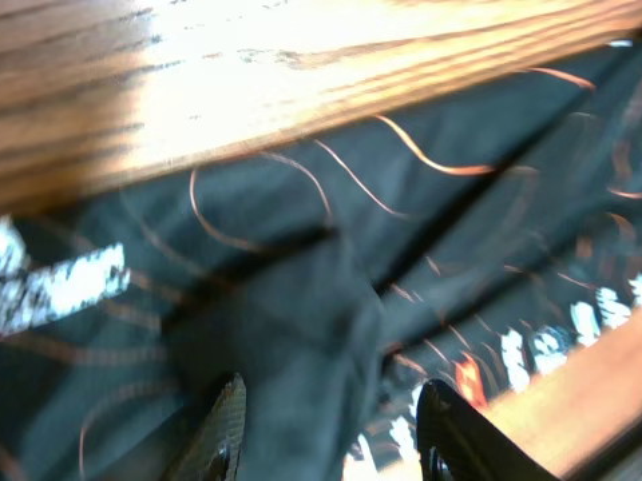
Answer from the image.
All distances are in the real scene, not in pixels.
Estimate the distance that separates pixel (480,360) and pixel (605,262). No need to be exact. 0.09 m
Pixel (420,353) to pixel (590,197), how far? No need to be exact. 0.11 m
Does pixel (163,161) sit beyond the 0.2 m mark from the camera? No
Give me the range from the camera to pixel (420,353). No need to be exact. 0.20 m
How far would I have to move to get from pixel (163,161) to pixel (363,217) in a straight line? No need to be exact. 0.07 m
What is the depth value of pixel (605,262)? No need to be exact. 0.24 m
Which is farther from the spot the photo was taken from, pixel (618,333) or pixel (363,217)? Pixel (618,333)
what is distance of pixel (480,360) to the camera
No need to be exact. 0.22 m
